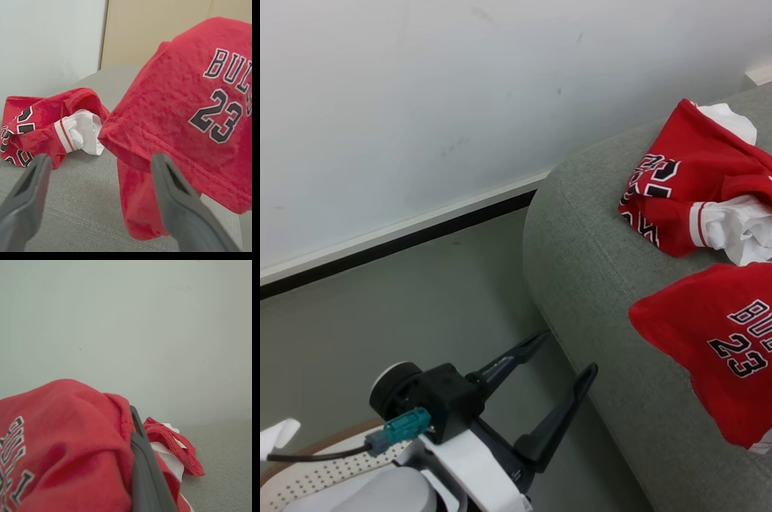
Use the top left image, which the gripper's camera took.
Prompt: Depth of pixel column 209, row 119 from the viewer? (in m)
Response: 0.193

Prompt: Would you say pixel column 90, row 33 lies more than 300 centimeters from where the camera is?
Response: nope

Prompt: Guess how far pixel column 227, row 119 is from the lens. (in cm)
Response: 19.6

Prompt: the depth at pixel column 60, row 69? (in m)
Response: 1.207

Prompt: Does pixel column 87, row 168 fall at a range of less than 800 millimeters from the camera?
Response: yep

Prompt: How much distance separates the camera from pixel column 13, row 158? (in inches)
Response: 15.7

